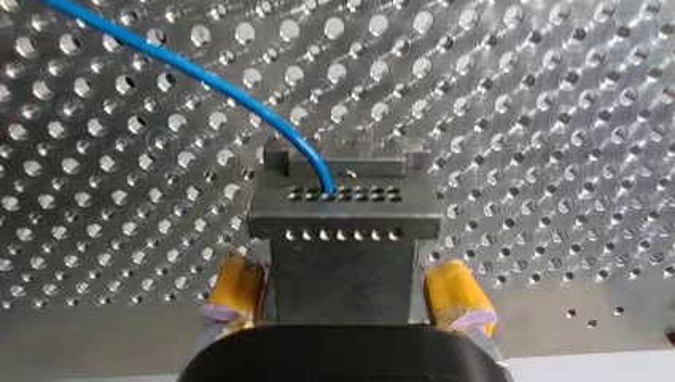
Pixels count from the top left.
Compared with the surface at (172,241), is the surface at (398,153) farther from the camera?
no

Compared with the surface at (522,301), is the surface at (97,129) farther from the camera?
no

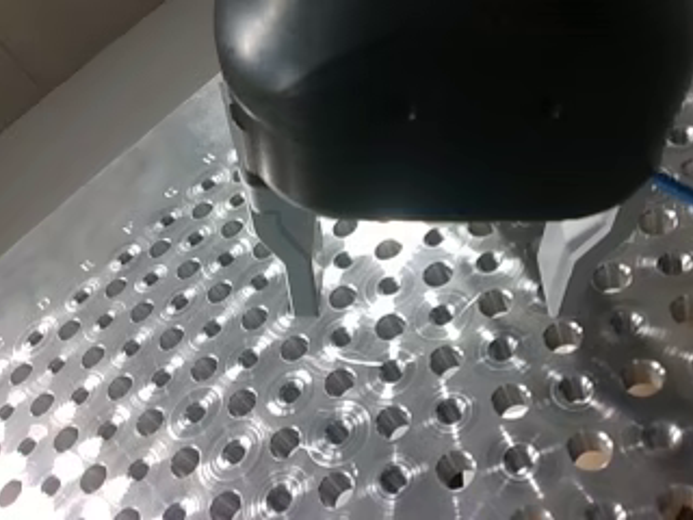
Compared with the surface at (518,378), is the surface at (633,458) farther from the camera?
no

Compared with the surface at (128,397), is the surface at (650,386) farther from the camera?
no

